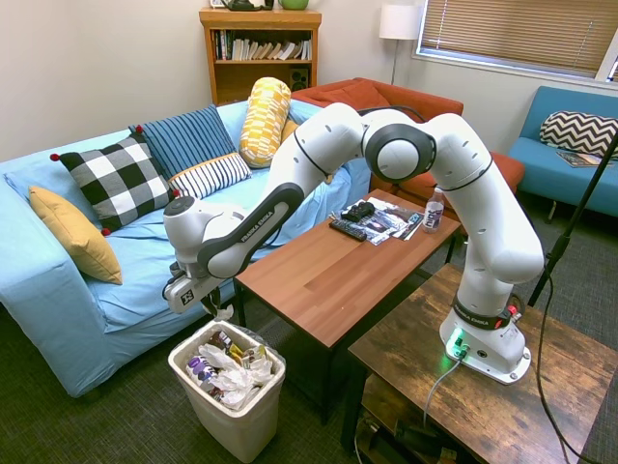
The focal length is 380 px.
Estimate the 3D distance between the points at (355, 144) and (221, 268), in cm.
35.2
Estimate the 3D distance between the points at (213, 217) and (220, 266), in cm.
12.3
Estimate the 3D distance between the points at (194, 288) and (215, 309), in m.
0.12
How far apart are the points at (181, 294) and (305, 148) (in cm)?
44.2
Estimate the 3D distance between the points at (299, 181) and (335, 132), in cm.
11.0
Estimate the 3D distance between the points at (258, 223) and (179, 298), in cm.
29.6
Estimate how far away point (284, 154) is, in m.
0.73
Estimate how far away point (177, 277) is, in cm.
86.4
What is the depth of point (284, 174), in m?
0.72
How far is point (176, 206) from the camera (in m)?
0.80
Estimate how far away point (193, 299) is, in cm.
90.9
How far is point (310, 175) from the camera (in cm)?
72.9
